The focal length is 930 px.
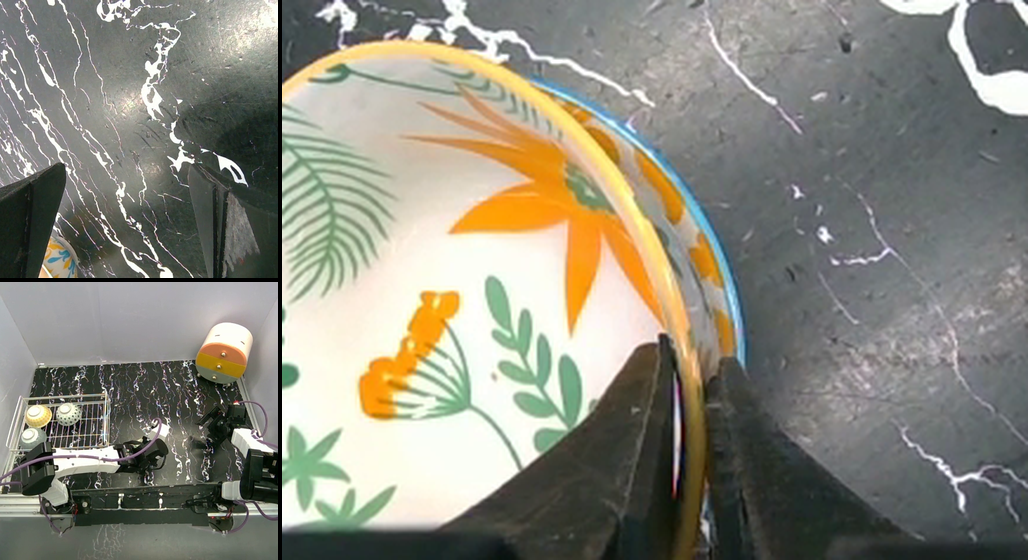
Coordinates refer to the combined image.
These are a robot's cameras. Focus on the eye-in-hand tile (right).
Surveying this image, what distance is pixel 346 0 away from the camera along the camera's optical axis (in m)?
0.242

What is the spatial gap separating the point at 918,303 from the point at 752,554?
18.1 centimetres

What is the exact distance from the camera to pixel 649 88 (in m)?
0.241

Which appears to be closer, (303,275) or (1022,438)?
(303,275)

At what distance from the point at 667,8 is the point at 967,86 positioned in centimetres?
8.1

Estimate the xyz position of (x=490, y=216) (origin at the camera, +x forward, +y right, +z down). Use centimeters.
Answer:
(18.7, -3.3, -1.3)

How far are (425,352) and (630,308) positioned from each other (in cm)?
4.3

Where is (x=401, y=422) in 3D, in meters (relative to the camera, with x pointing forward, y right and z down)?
(0.187, -0.050, 0.028)

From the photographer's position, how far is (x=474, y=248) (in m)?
0.189

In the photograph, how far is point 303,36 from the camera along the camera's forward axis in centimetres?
24.3

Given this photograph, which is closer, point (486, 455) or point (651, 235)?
point (651, 235)

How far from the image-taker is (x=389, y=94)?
16.4cm

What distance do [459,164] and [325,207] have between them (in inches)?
1.06

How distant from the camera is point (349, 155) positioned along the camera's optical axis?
0.176m

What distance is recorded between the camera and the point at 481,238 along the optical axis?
0.618 feet

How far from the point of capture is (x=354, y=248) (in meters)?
0.185

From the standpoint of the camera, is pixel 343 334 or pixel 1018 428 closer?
pixel 343 334
